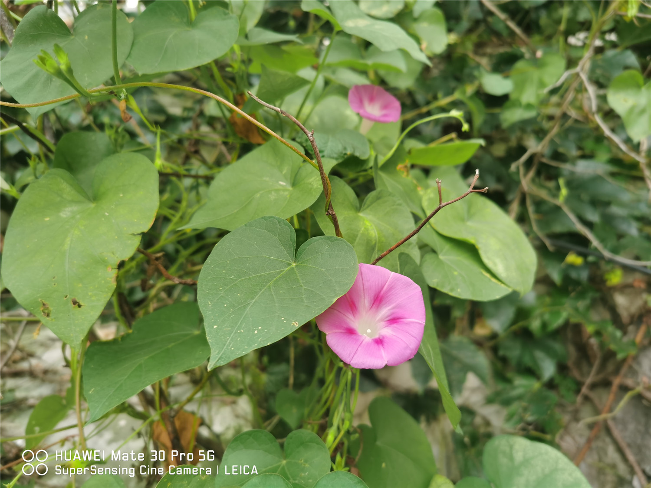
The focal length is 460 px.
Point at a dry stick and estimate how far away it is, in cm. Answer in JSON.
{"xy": [318, 162], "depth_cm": 23.8}
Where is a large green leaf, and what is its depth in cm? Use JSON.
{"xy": [431, 338], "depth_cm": 29.1}
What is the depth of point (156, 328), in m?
0.324
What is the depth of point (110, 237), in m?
0.259
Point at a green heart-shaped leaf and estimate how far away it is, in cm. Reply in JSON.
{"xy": [269, 286], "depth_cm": 22.3}
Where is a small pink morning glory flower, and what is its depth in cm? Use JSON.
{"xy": [376, 319], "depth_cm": 26.0}
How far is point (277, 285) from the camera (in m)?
0.224
